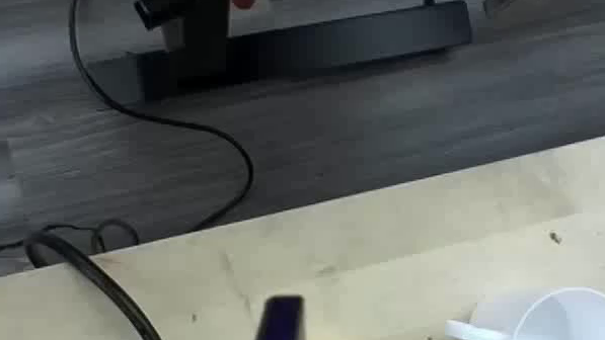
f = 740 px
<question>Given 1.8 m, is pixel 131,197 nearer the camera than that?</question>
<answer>Yes</answer>
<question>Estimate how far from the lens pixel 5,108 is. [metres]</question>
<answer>1.23 m.</answer>
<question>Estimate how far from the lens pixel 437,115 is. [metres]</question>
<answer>Roughly 1.33 m.</answer>
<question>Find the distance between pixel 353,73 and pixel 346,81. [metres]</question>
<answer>It comes to 0.02 m.</answer>
